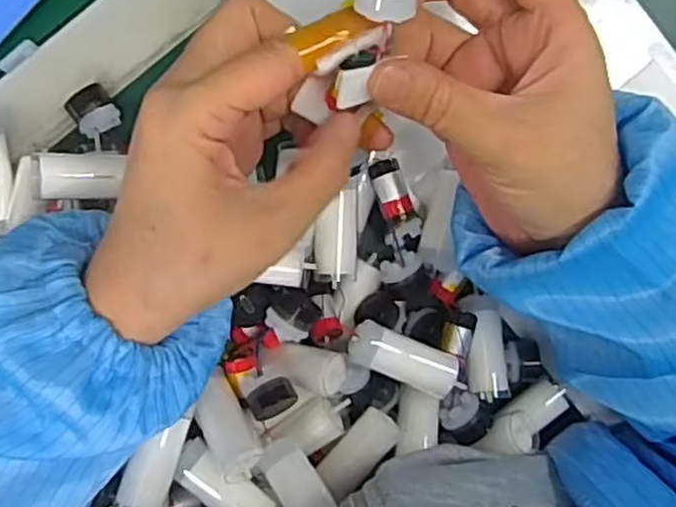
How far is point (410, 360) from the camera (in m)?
0.328
